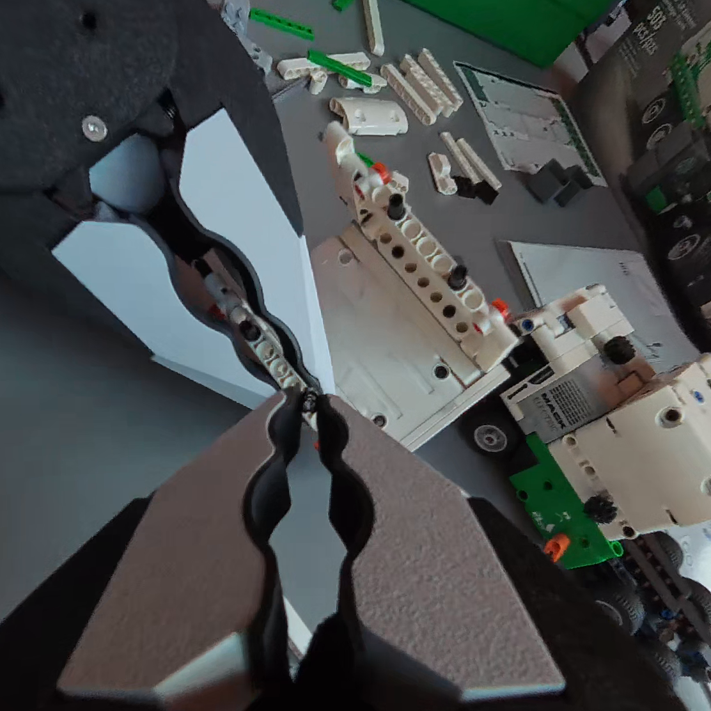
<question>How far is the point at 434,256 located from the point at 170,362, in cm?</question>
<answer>9.6 cm.</answer>
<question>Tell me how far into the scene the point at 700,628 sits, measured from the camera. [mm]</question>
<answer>259 mm.</answer>
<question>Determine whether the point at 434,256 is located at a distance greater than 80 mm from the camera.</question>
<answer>Yes.</answer>
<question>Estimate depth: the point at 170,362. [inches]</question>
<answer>6.6 in.</answer>
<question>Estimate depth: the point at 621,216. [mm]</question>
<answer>534 mm.</answer>
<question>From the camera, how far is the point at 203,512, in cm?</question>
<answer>8.6 cm.</answer>
